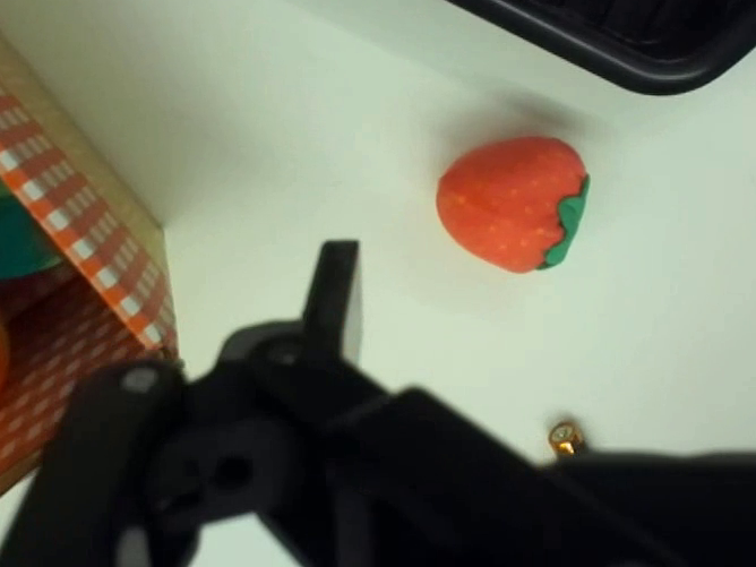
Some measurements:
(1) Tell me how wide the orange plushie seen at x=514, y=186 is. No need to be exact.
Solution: about 5 cm
